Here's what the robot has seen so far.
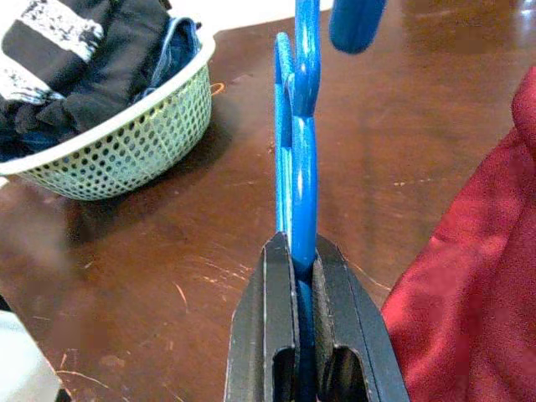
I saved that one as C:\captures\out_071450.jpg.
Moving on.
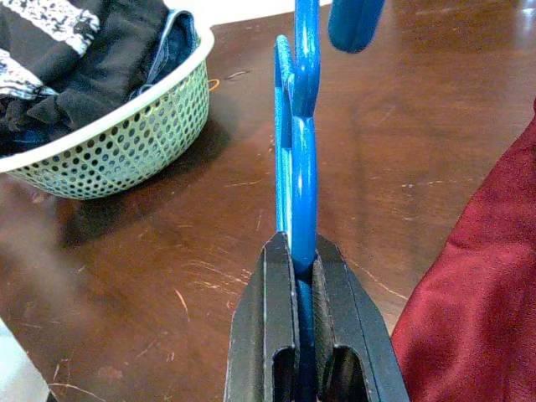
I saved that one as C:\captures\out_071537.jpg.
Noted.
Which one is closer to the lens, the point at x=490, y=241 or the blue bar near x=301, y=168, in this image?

the blue bar near x=301, y=168

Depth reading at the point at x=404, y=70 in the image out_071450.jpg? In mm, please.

approximately 325 millimeters

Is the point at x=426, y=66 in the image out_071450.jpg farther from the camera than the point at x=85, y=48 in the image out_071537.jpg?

yes

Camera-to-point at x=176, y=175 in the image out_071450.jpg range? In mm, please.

approximately 343 millimeters

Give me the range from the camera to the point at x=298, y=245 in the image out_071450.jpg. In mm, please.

approximately 86 millimeters

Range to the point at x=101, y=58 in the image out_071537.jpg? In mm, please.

approximately 277 millimeters

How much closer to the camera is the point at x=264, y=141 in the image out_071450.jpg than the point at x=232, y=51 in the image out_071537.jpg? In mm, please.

247 millimeters

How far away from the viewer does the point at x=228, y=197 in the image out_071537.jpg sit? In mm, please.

approximately 280 millimeters

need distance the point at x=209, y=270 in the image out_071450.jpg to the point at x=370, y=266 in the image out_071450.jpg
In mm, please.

approximately 109 millimeters

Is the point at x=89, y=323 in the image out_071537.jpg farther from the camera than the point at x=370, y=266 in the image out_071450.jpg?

yes

